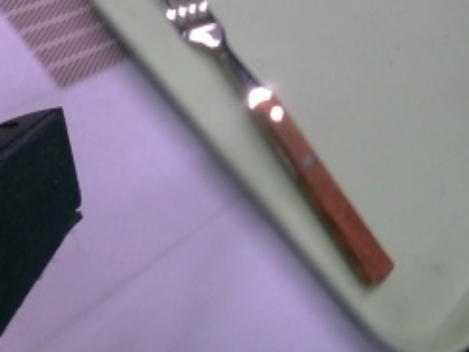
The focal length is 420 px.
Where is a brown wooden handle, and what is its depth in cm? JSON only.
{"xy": [367, 256], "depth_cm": 18.7}
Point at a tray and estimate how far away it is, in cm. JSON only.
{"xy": [412, 33], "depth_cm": 27.0}
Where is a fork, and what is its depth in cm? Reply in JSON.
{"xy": [199, 28], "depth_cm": 22.8}
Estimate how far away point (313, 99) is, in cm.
22.5
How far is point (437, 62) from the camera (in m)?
0.264
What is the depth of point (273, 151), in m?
0.204
